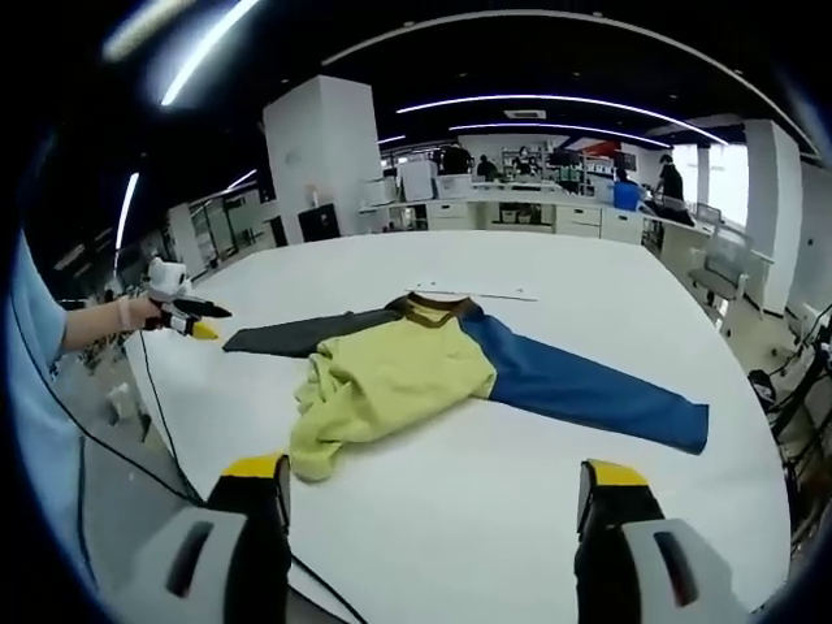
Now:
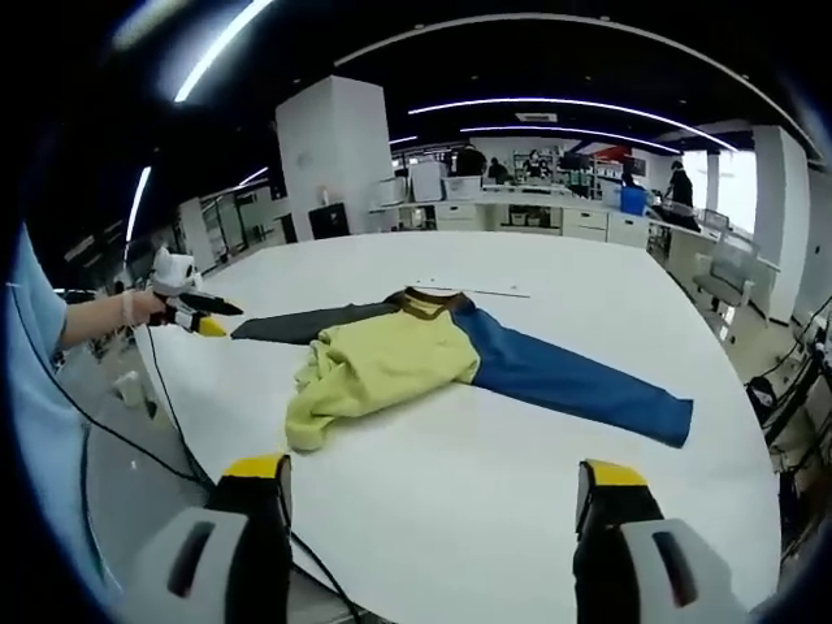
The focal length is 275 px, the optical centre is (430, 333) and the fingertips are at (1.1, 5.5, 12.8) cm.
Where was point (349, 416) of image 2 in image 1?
[358, 441]
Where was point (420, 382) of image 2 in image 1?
[434, 401]
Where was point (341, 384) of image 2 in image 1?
[348, 405]
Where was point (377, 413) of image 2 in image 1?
[388, 436]
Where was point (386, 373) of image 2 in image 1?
[395, 390]
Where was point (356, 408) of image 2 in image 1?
[366, 433]
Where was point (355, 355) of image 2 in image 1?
[359, 371]
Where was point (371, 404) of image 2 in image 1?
[381, 427]
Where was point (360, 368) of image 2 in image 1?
[366, 384]
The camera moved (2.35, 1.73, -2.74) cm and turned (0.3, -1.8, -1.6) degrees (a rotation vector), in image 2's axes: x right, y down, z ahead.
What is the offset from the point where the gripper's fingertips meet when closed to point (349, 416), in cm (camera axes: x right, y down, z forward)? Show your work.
In image 1: (358, 441)
Lens distortion: too large to triangulate
Depth ≈ 30.4 cm
Right of the camera ≈ -9.6 cm
Down from the camera ≈ 9.8 cm
From the fingertips = (right, down, depth) − fingertips = (-9.6, 9.8, 30.4) − (1.1, 5.5, 12.8) = (-10.7, 4.3, 17.6) cm
If I closed now, would that point be between the fingertips? no
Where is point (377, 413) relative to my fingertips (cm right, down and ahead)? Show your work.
In image 1: (388, 436)
Lens distortion: too large to triangulate
Depth ≈ 32.5 cm
Right of the camera ≈ -6.5 cm
Down from the camera ≈ 9.8 cm
From the fingertips = (right, down, depth) − fingertips = (-6.5, 9.8, 32.5) − (1.1, 5.5, 12.8) = (-7.6, 4.3, 19.7) cm
If I closed now, would that point be between the fingertips? no
